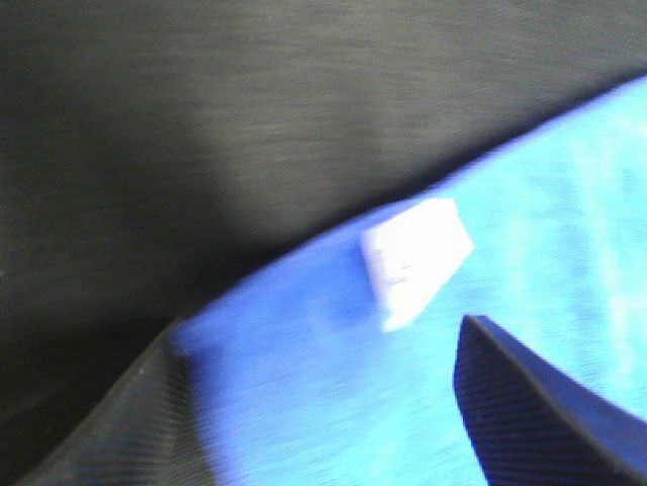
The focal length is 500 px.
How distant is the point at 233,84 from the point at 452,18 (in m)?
0.07

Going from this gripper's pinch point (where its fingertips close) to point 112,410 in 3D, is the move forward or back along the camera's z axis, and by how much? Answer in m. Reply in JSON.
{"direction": "back", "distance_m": 0.040}

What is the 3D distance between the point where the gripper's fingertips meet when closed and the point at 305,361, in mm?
13

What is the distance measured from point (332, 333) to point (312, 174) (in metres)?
0.04

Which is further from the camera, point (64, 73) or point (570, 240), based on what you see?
point (570, 240)

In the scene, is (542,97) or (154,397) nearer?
(154,397)

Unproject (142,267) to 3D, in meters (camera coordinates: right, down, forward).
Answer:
(-0.041, 0.011, 0.115)

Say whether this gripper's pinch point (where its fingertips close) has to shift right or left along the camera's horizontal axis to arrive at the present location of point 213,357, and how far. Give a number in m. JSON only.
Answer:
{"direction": "left", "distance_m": 0.026}

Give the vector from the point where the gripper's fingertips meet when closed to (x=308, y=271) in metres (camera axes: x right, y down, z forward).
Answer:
(-0.003, -0.018, 0.010)

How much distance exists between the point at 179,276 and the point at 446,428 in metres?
0.10

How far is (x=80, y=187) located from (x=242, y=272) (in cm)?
4.1

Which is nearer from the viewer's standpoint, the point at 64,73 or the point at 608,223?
the point at 64,73

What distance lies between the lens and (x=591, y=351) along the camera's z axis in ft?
0.61

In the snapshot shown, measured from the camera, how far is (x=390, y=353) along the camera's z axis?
145 mm

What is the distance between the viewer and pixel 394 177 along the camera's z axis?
0.14m

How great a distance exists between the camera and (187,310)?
12.0 cm

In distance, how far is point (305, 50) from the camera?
0.417 feet

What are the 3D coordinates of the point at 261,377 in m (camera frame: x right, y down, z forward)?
(-0.015, 0.040, 0.127)

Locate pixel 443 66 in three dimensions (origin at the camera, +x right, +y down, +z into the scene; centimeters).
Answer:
(3.6, -4.5, 14.6)

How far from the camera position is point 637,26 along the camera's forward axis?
0.18m

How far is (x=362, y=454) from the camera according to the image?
0.471ft

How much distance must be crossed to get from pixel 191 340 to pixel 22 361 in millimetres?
35

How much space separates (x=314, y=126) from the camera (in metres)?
0.13

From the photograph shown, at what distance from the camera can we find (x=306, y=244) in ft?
0.43

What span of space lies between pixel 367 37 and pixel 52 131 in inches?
3.17
